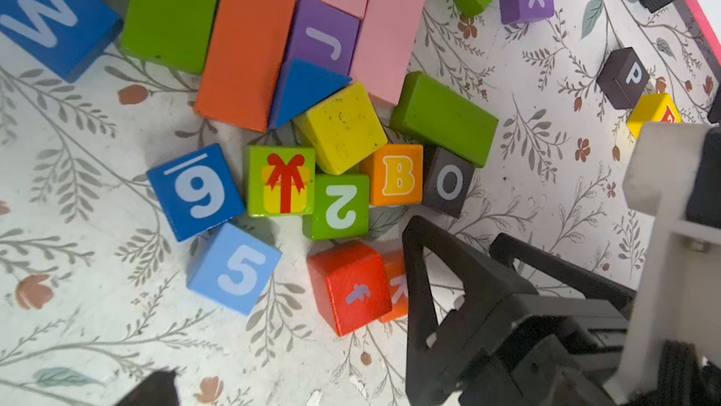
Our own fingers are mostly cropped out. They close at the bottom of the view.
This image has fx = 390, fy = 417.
| lateral correction for the pink bar located at (394, 10) | Right. |
| the pink bar located at (394, 10) depth estimate | 195 millimetres. |
| wrist cam up-down from the gripper's centerline to the pink bar located at (394, 10) | Up by 66 millimetres. |
